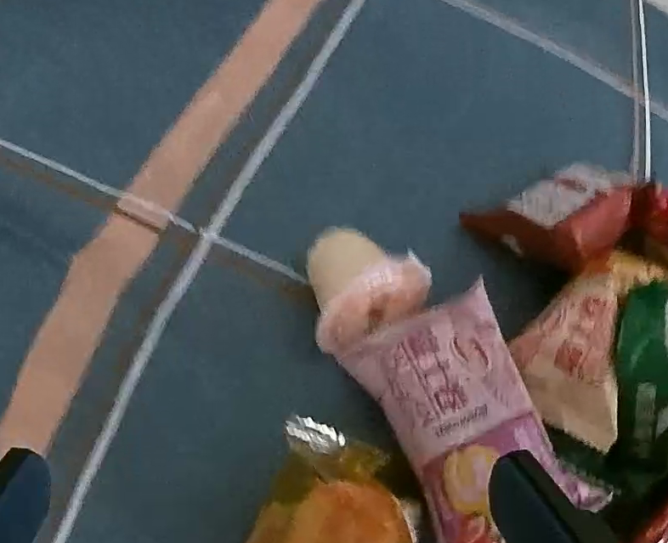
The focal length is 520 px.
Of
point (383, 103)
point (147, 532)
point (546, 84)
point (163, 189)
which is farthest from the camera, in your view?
point (546, 84)

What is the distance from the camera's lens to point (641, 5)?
1.158 ft

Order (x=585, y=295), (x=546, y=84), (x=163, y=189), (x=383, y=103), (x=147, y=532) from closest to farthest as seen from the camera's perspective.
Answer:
(x=147, y=532) → (x=585, y=295) → (x=163, y=189) → (x=383, y=103) → (x=546, y=84)

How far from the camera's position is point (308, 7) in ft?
0.915

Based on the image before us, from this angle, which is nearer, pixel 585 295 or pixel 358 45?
pixel 585 295

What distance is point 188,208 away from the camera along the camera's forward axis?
0.218 m

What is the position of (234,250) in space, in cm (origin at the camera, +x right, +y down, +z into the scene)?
(-4.1, -0.9, 21.3)

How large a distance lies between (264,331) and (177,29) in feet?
0.593

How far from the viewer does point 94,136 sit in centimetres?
22.6

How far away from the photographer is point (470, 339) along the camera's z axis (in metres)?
0.178

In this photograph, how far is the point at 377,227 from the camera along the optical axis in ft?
0.744

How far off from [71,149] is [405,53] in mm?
184

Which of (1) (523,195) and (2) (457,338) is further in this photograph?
(1) (523,195)

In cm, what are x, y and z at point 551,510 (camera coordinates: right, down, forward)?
(4.1, 4.2, 8.2)

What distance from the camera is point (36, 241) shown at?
0.202 meters

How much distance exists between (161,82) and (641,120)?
292 mm

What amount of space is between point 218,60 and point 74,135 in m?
0.084

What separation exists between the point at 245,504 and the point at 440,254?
0.432ft

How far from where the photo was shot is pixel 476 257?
0.228m

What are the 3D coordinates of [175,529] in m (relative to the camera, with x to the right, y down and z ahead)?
(-0.056, 0.095, 0.167)

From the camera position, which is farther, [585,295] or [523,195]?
[523,195]

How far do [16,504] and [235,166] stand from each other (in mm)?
179

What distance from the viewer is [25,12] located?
0.257m
